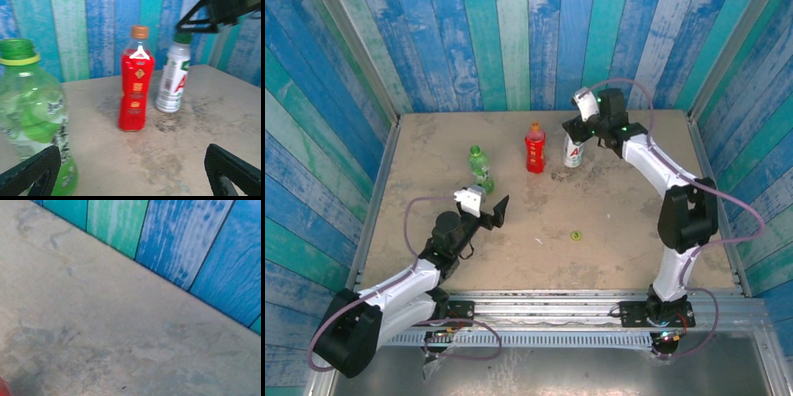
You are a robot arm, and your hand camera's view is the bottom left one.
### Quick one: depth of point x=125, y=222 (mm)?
419mm

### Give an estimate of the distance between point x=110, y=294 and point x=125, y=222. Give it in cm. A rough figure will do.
11cm

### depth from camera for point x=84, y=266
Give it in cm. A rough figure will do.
41cm

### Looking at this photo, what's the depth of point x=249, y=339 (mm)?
375mm

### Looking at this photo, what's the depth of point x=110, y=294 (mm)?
390mm

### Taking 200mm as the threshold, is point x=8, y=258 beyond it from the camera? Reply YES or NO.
YES

